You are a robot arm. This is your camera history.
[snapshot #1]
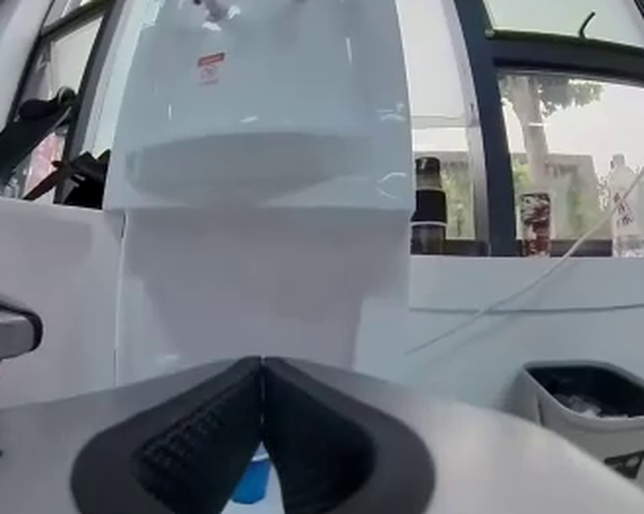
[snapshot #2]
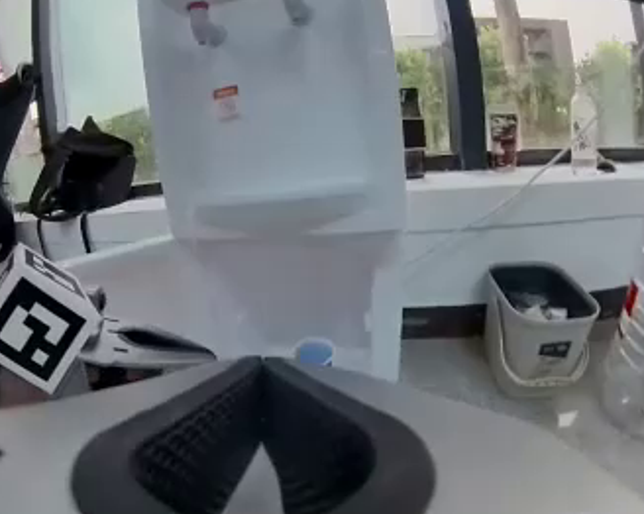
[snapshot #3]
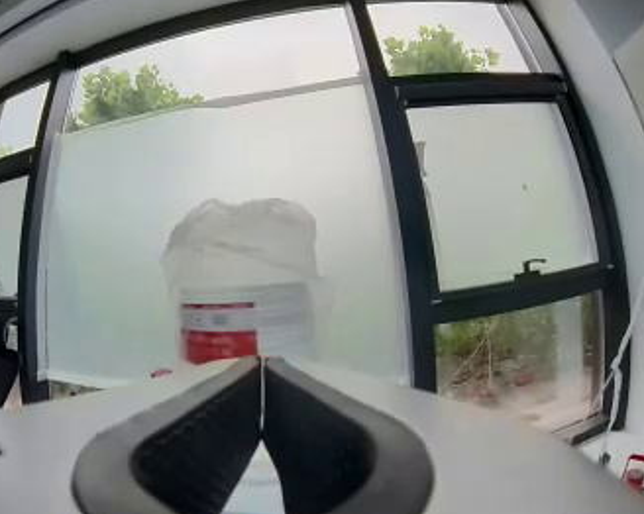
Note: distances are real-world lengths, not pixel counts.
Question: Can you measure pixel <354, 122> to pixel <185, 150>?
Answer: Estimated: 702 mm.

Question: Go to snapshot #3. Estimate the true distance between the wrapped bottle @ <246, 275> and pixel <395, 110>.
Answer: Roughly 904 mm in a straight line.

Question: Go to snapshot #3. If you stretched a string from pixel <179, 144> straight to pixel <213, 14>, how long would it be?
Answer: I'd say 735 mm.

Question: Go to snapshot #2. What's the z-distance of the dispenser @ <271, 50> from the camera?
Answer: About 285 mm.

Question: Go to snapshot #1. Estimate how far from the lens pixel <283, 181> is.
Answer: Around 203 mm.

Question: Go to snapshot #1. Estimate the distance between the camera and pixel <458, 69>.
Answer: Maybe 796 mm.

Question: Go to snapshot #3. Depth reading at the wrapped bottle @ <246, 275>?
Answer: The depth is 426 mm.

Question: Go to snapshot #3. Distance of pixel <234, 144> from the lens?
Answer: Maybe 1085 mm.

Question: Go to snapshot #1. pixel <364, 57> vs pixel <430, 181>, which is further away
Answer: Pixel <430, 181> is further.

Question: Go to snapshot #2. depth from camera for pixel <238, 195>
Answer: It's roughly 296 mm from the lens.

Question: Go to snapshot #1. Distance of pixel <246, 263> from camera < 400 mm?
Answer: yes

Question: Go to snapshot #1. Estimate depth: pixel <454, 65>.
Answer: That's 799 mm.

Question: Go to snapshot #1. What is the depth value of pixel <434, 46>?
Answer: The depth is 806 mm.

